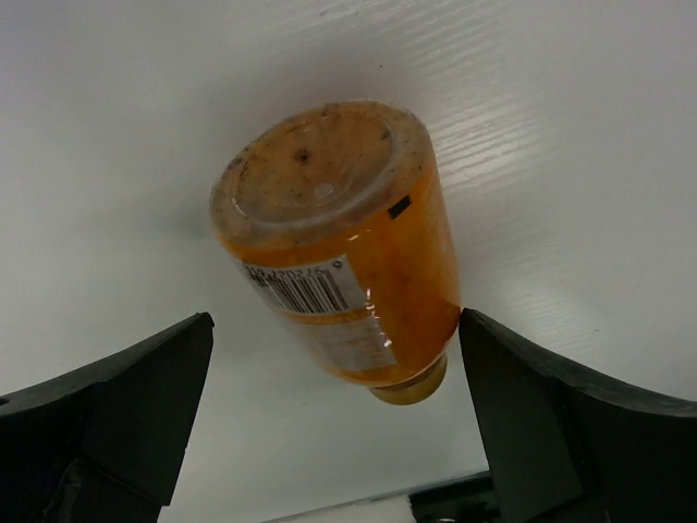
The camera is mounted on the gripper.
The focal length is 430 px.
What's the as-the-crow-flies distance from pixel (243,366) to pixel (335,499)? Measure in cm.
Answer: 14.3
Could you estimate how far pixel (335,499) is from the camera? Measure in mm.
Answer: 296
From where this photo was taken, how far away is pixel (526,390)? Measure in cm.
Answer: 9.3
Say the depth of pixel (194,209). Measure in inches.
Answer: 6.6
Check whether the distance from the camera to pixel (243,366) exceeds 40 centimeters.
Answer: No.
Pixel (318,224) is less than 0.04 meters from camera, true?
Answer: No.
